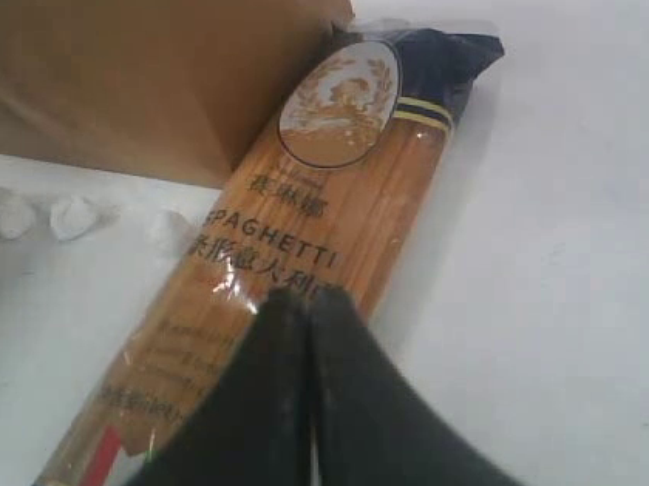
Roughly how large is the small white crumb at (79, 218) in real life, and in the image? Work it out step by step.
True size ≈ 2.3 cm
Opposite edges: (50, 218), (99, 218)
Size in pixels = 99 − 50 = 49 px
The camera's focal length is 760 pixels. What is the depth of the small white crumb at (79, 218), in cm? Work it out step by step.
Depth = focal length × true size / size in pixels = 760 × 2.3 / 49 = 35.7 cm
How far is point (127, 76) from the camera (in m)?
0.301
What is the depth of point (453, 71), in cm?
33.5
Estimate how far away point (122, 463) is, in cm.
23.7
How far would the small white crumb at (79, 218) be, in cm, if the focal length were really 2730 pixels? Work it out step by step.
Depth = focal length × true size / size in pixels = 2730 × 2.3 / 49 = 128.1 cm
